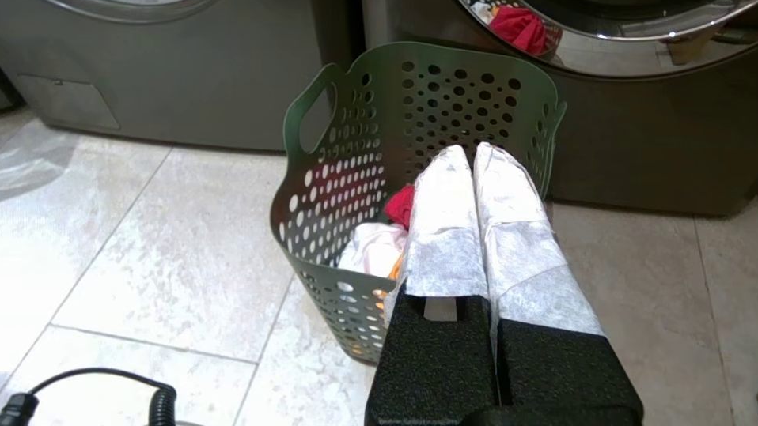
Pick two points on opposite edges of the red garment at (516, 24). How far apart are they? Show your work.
Real size ≈ 7.4 cm
Opposite edges: (496, 13), (545, 42)
Size in the image = √((545 − 496)² + (42 − 13)²) = 57 px
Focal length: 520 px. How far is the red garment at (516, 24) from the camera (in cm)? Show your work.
Distance from the camera = focal length × real size ÷ size in the image = 520 × 7.4 ÷ 57 = 67.5 cm
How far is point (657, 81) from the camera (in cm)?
70.6
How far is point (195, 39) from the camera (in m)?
0.809
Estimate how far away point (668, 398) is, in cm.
71.1
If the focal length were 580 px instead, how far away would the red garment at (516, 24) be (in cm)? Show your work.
Distance from the camera = focal length × real size ÷ size in the image = 580 × 7.4 ÷ 57 = 75.3 cm
